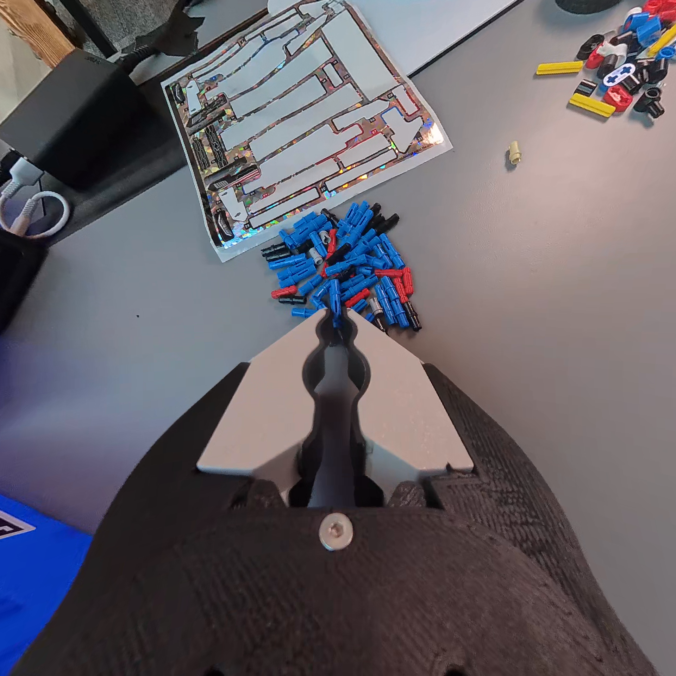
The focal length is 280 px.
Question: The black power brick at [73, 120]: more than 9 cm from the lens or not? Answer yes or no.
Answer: Yes

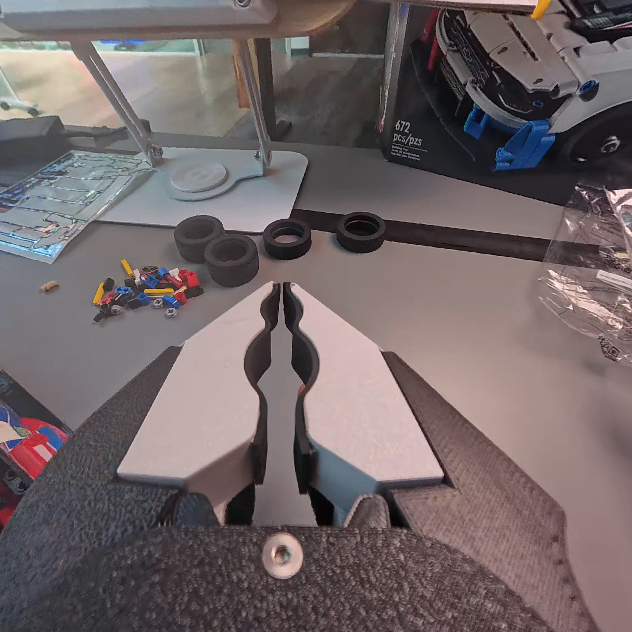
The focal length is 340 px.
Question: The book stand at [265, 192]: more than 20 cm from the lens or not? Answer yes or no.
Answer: Yes

